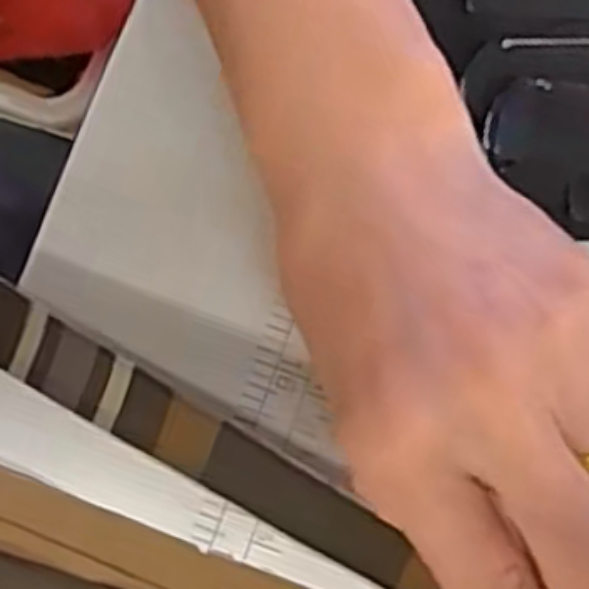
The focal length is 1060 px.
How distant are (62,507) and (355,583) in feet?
0.248

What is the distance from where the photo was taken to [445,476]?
20.4cm

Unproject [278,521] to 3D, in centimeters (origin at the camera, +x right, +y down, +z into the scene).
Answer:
(-0.4, 5.5, 25.5)

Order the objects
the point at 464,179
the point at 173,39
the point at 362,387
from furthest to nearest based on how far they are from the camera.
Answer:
the point at 173,39, the point at 464,179, the point at 362,387

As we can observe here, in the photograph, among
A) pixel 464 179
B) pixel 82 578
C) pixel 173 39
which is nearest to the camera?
pixel 464 179

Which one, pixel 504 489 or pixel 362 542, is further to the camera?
pixel 362 542

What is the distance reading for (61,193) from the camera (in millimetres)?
282

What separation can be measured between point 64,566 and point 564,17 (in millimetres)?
192

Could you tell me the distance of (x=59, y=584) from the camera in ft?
0.845

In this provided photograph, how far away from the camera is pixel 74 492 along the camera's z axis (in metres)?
0.265

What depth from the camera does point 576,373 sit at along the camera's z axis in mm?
208

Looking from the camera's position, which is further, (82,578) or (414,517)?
(82,578)

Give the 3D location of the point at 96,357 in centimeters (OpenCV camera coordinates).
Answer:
(-4.9, 1.6, 25.8)

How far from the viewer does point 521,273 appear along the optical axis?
0.216 metres

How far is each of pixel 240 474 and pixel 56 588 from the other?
0.177 feet

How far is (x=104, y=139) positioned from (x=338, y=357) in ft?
0.358

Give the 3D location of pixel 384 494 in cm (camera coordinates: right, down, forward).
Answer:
(1.8, 4.0, 20.8)

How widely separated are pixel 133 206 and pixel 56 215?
0.067 feet

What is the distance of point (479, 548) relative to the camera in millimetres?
212

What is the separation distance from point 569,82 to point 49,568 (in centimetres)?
18.1

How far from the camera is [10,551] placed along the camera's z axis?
25.9 centimetres

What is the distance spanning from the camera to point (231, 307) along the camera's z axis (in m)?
0.278
